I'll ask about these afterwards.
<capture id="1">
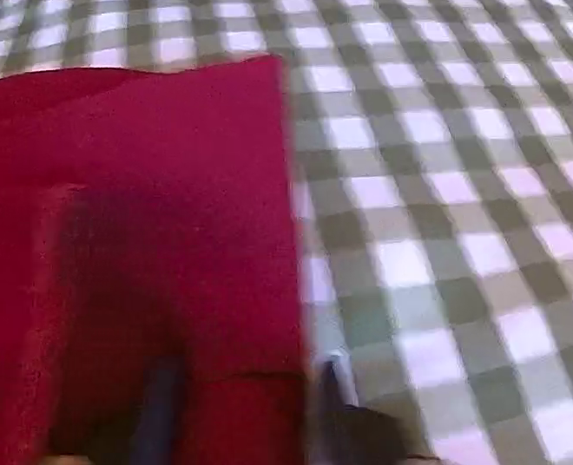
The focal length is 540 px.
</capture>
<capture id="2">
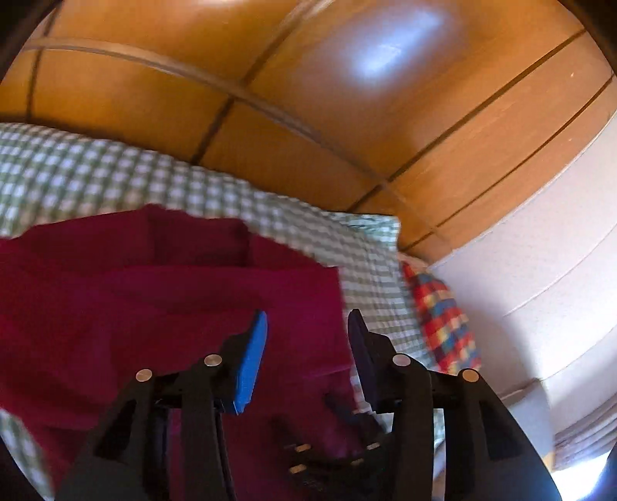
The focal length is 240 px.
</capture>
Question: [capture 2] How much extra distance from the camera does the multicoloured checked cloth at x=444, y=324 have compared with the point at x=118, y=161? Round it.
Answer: 35 centimeters.

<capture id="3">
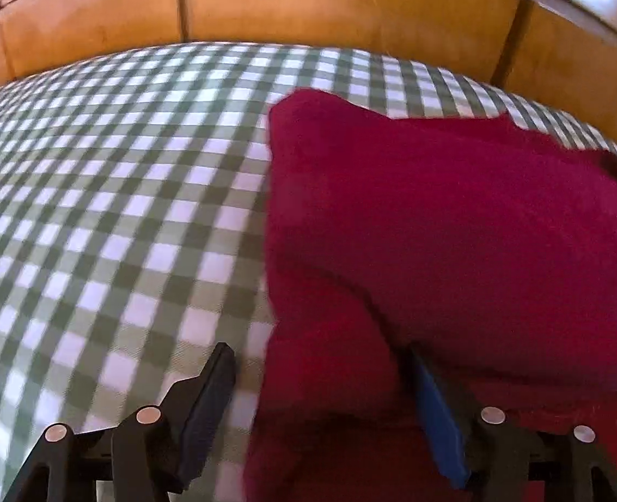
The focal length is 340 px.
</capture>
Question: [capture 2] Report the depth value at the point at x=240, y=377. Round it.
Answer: 7 centimeters.

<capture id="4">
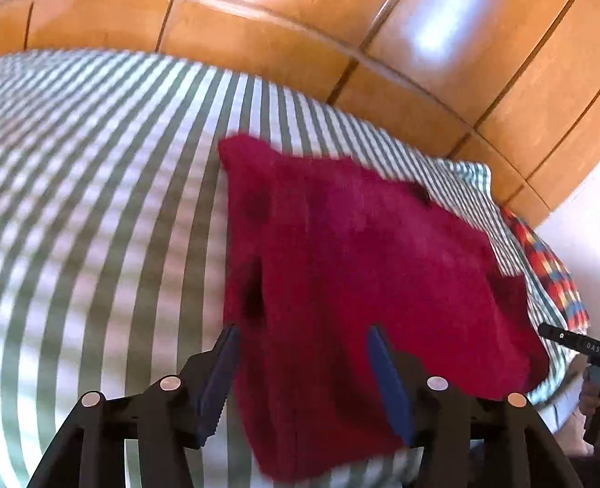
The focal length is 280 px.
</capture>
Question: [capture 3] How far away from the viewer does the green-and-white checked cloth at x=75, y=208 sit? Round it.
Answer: 16 centimeters.

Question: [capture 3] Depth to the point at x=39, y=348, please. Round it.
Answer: 11 centimeters.

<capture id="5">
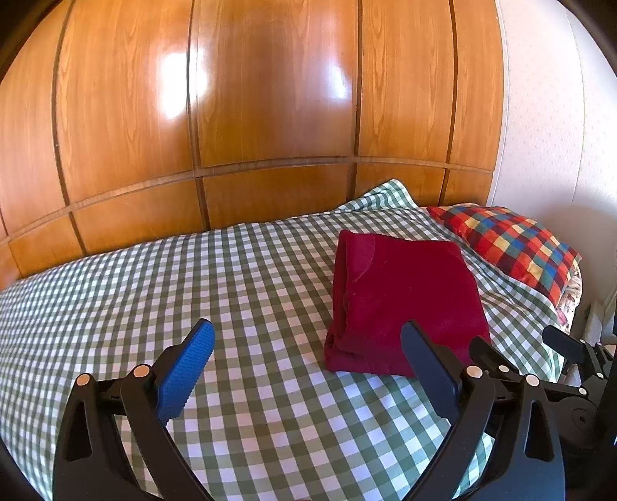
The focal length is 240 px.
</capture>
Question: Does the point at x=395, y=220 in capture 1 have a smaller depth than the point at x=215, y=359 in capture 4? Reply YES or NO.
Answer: NO.

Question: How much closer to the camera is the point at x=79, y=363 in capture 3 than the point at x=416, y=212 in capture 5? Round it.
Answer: 48 centimeters.

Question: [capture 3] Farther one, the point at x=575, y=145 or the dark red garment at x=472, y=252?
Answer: The point at x=575, y=145.

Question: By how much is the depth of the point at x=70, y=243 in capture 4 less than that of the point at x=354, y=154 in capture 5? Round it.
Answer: 41 centimeters.

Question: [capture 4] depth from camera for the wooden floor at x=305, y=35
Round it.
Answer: 45 centimeters.

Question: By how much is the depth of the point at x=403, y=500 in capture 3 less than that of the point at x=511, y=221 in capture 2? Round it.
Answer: 64 centimeters.

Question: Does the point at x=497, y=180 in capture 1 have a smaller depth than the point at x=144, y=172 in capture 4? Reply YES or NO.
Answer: YES.

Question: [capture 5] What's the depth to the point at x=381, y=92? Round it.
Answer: 46 centimeters.

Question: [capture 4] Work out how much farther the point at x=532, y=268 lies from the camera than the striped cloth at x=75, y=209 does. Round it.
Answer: 39 centimeters.

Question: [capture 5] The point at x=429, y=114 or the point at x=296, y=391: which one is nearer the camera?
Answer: The point at x=296, y=391.

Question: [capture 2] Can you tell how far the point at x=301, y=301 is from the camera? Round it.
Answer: 29 centimeters.

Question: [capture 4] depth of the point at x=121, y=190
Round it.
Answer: 19 centimeters.

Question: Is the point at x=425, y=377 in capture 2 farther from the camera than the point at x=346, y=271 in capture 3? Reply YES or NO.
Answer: NO.

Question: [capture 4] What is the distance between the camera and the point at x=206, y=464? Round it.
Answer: 10 centimeters.

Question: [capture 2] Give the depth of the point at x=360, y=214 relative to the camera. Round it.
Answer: 59 centimeters.

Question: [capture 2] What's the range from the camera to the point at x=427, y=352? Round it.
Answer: 50 centimeters.

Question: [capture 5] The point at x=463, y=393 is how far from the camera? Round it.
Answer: 6 centimeters.

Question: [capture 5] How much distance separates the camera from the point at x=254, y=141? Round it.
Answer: 47 centimeters.

